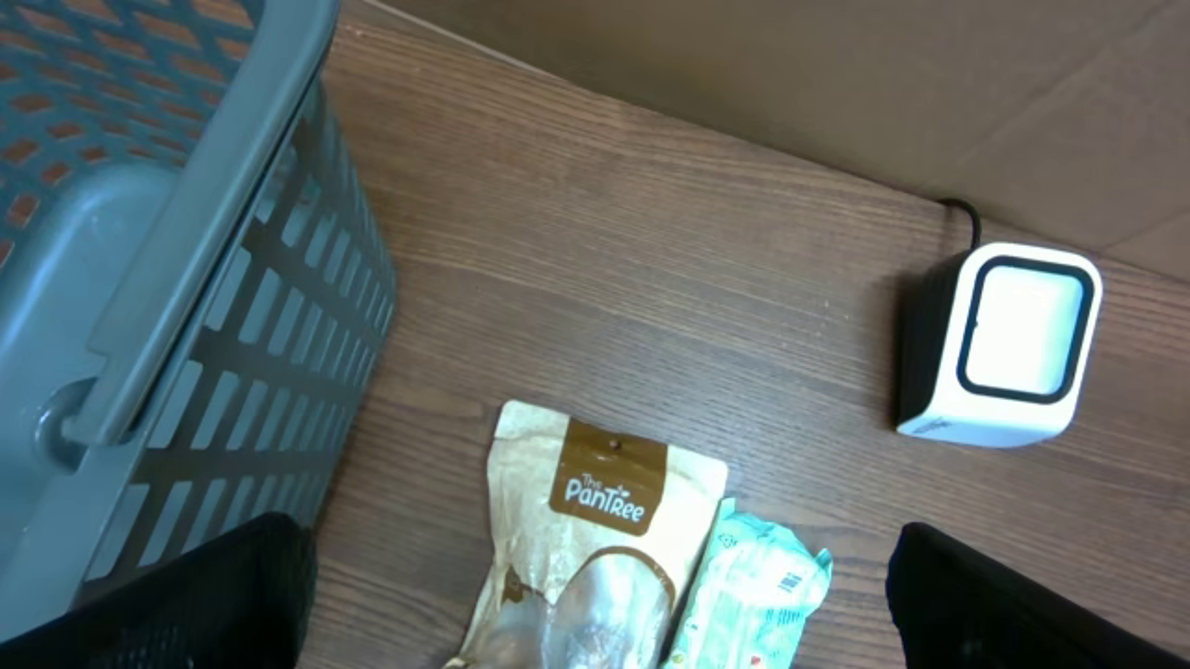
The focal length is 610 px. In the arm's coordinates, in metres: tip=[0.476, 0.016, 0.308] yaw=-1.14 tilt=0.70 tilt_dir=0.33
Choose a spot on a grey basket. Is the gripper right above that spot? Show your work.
Grey basket: pixel (199, 279)
Spot straight below the gripper: (554, 502)
Offset right in the picture: about -0.095 m
Offset up in the picture: about 0.058 m
Picture right, in the arm's axes = (cos(yaw), sin(yaw)) = (cos(-1.14), sin(-1.14)) = (0.418, -0.909)
Picture up, in the arm's axes = (-sin(yaw), cos(yaw)) = (0.909, 0.418)
Move = offset right * picture right + offset up * picture up = -0.095 * (0.418, -0.909) + 0.058 * (0.909, 0.418) = (0.013, 0.111) m
Goal = tip + move = (0.476, 0.016) + (0.013, 0.111) = (0.489, 0.127) m
Length of the move = sqrt(0.013^2 + 0.111^2) = 0.112 m
Lined up (within 0.02 m)? 0.112 >= 0.02, so no
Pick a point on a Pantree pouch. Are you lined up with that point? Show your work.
Pantree pouch: pixel (605, 495)
Spot straight below the gripper: (554, 502)
Offset right in the picture: about 0.032 m
Offset up in the picture: about 0.004 m
Picture right, in the arm's axes = (cos(yaw), sin(yaw)) = (cos(-1.14), sin(-1.14)) = (0.418, -0.909)
Picture up, in the arm's axes = (-sin(yaw), cos(yaw)) = (0.909, 0.418)
Move = offset right * picture right + offset up * picture up = 0.032 * (0.418, -0.909) + 0.004 * (0.909, 0.418) = (0.017, -0.027) m
Goal = tip + move = (0.476, 0.016) + (0.017, -0.027) = (0.493, -0.011) m
Length of the move = sqrt(0.017^2 + (-0.027)^2) = 0.032 m
Lined up (within 0.02 m)? 0.032 >= 0.02, so no
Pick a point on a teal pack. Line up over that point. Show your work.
Teal pack: pixel (763, 582)
Spot straight below the gripper: (554, 502)
Offset right in the picture: about 0.131 m
Offset up in the picture: about -0.048 m
Picture right, in the arm's axes = (cos(yaw), sin(yaw)) = (cos(-1.14), sin(-1.14)) = (0.418, -0.909)
Picture up, in the arm's axes = (-sin(yaw), cos(yaw)) = (0.909, 0.418)
Move = offset right * picture right + offset up * picture up = 0.131 * (0.418, -0.909) + (-0.048) * (0.909, 0.418) = (0.011, -0.139) m
Goal = tip + move = (0.476, 0.016) + (0.011, -0.139) = (0.487, -0.123) m
Length of the move = sqrt(0.011^2 + (-0.139)^2) = 0.139 m
Lined up already (within 0.02 m)? 0.139 >= 0.02, so no
